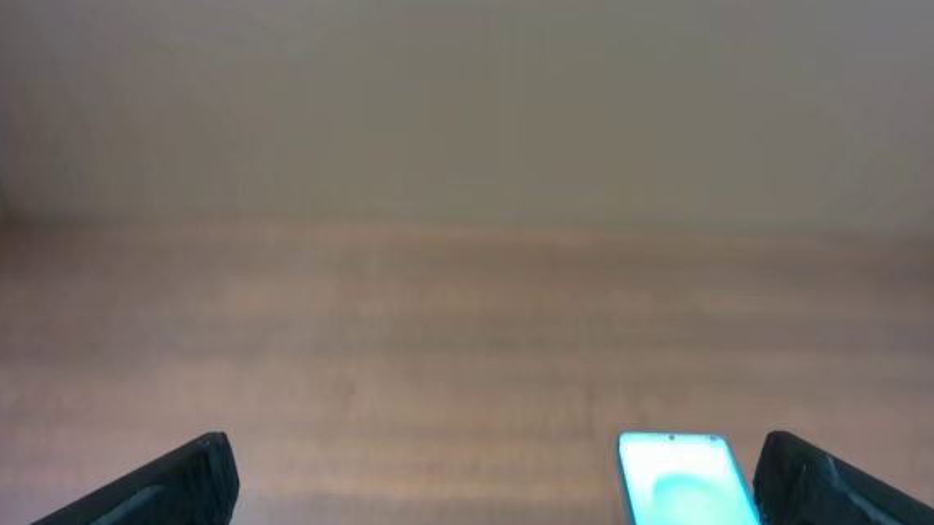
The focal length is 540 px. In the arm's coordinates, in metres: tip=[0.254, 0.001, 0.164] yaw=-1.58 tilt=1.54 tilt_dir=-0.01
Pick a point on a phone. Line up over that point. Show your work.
Phone: at (694, 515)
Going straight down, the gripper lands: below the picture
Error right in the picture ≈ 0.113 m
Error up in the picture ≈ 0.121 m
Picture right, in the arm's axes = (cos(yaw), sin(yaw)) = (cos(-1.58), sin(-1.58)) = (-0.009, -1.000)
Picture up, in the arm's axes = (-sin(yaw), cos(yaw)) = (1.000, -0.009)
Move = error right × picture right + error up × picture up = 0.113 × (-0.009, -1.000) + 0.121 × (1.000, -0.009) = (0.120, -0.114) m
Goal = tip + move = (0.254, 0.001) + (0.120, -0.114) = (0.374, -0.113) m
Distance to move = √(0.120² + (-0.114)²) = 0.166 m
Lined up before the move (within 0.02 m)? 0.166 ≥ 0.02, so no
